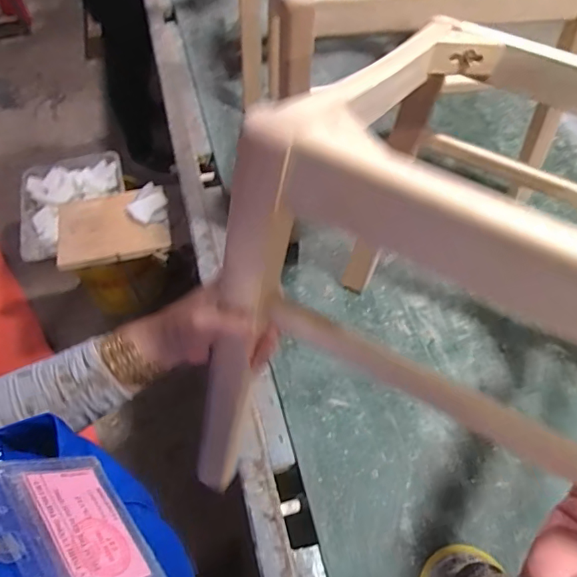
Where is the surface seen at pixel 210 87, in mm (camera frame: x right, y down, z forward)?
(-203, -524, 1271)

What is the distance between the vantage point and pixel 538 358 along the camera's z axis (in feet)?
2.579

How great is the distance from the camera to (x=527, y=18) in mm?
687

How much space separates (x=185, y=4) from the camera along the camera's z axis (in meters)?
1.618

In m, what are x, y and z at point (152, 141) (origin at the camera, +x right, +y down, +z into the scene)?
(-0.679, -0.732, 2.427)

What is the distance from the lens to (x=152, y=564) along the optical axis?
0.926 ft

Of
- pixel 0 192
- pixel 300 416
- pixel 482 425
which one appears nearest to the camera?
pixel 482 425

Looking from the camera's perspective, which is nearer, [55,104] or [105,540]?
[105,540]

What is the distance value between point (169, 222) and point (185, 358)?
798 millimetres

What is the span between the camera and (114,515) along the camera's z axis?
0.964ft

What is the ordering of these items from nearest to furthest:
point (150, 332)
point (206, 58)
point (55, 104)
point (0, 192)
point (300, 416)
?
1. point (150, 332)
2. point (300, 416)
3. point (206, 58)
4. point (0, 192)
5. point (55, 104)

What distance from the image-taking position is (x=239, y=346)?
37.6 centimetres

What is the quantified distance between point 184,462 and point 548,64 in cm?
136.7

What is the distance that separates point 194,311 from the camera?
392 millimetres

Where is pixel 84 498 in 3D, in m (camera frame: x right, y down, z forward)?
(-0.121, 0.124, 0.288)

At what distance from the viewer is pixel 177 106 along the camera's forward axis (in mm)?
1246

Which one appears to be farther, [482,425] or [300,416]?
[300,416]

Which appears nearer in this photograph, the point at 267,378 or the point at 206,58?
the point at 267,378

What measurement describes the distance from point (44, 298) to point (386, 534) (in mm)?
1641

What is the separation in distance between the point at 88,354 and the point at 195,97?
3.259 feet

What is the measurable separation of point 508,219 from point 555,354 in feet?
2.128

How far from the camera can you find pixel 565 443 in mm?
315

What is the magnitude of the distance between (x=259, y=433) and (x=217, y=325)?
0.415m
